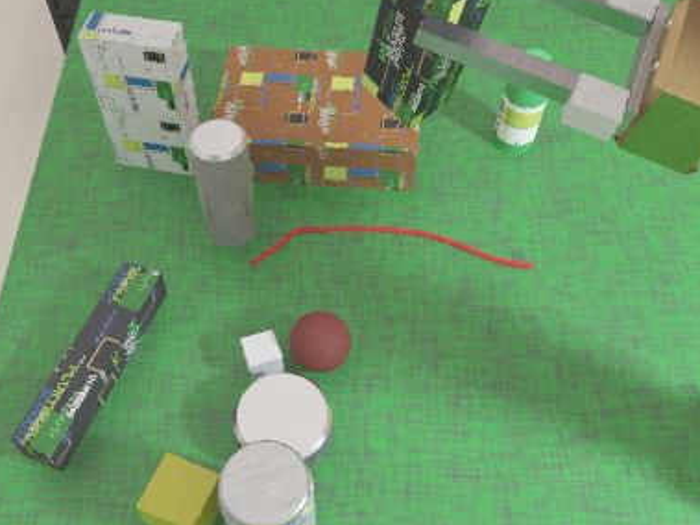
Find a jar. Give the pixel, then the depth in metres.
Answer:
(268,501), 0.526 metres

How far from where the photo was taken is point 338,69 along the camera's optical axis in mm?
855

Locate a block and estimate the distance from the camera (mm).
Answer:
(261, 354), 674 mm

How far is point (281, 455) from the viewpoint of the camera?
547mm

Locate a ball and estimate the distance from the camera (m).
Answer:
(320, 341), 0.658 m

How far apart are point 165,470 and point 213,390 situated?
10.9 cm

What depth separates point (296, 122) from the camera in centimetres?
80.4

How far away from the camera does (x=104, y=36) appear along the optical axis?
707 millimetres

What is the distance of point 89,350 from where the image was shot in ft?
2.175

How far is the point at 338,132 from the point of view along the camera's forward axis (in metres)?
0.798

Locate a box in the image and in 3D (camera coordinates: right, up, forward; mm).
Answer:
(91, 366), at (-230, -93, 653)

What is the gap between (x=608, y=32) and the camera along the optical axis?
0.999m

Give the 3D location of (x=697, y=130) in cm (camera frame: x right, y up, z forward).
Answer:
(18.2, 6.9, 41.7)

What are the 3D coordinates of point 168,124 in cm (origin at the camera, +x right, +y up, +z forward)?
(-18.9, 14.1, 77.9)

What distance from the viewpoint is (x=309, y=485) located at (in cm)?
53.6
